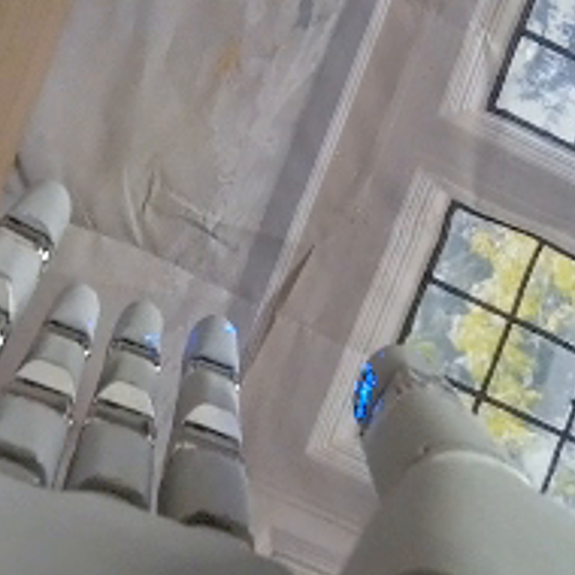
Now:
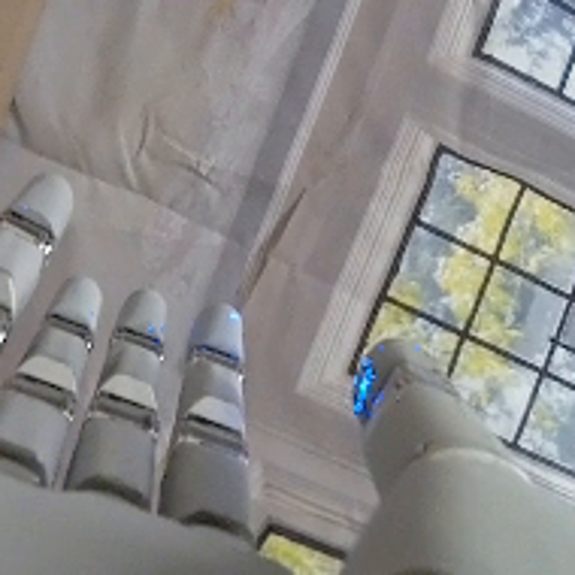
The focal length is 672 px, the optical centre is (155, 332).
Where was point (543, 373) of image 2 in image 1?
[564, 437]
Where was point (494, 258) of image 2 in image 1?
[511, 317]
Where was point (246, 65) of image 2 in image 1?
[253, 120]
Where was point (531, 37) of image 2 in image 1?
[545, 91]
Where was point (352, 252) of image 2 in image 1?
[363, 309]
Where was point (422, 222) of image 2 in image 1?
[436, 279]
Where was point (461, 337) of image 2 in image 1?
[477, 398]
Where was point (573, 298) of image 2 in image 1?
out of view
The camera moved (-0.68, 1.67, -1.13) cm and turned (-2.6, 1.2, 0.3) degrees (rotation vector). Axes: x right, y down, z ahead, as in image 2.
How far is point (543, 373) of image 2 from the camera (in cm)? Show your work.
Same point in image 1: (564, 437)
Lens distortion: small, but non-square pixels can throw off triangulation
Estimated depth ≈ 49.9 cm
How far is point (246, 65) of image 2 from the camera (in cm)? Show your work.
Same point in image 1: (253, 120)
Lens distortion: small, but non-square pixels can throw off triangulation
Estimated depth ≈ 47.7 cm
